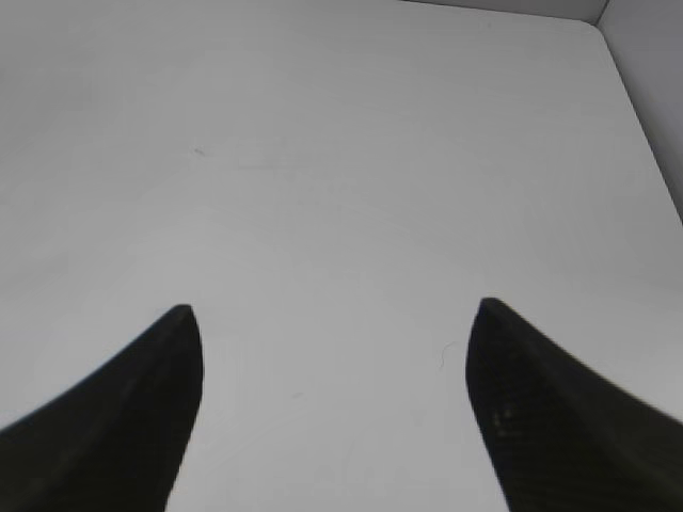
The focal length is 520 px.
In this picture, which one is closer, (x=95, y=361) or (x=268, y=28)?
(x=95, y=361)

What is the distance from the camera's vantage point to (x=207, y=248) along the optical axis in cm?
38.8

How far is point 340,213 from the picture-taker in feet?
1.37

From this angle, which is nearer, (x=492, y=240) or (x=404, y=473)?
(x=404, y=473)

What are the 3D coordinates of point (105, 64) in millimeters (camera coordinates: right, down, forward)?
(-229, -165, 507)

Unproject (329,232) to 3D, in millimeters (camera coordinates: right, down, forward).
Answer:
(-11, -4, 404)

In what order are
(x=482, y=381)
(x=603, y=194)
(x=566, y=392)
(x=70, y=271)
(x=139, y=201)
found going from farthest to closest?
(x=603, y=194) → (x=139, y=201) → (x=70, y=271) → (x=482, y=381) → (x=566, y=392)

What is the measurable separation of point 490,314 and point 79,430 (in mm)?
78

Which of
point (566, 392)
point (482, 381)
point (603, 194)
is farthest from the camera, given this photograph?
point (603, 194)

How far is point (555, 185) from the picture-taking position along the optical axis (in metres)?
0.45

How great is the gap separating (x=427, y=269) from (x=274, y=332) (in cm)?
12.2

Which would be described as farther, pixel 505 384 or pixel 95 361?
pixel 95 361

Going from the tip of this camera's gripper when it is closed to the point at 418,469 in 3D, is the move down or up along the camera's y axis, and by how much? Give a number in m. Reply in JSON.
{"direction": "down", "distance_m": 0.110}

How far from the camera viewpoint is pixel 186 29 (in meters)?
0.55

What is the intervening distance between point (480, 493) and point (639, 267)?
21.9 cm

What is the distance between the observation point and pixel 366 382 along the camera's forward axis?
1.098 ft

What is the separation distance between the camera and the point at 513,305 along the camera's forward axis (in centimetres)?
37.7

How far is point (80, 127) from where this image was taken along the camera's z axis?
0.45 m

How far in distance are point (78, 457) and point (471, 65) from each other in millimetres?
549

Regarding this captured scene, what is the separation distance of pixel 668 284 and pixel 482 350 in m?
0.36

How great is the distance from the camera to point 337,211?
16.44 inches

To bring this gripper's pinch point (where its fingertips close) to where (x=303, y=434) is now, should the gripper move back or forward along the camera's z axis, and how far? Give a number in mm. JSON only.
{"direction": "forward", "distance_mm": 191}

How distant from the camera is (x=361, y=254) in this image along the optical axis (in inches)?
15.52

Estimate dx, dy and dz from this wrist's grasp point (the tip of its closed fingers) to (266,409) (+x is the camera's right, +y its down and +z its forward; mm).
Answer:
(-46, 80, 199)

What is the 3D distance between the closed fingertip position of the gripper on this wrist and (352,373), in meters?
0.23

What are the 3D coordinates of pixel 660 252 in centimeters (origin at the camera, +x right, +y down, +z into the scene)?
(24.9, 1.2, 41.5)

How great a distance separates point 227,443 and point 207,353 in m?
0.06
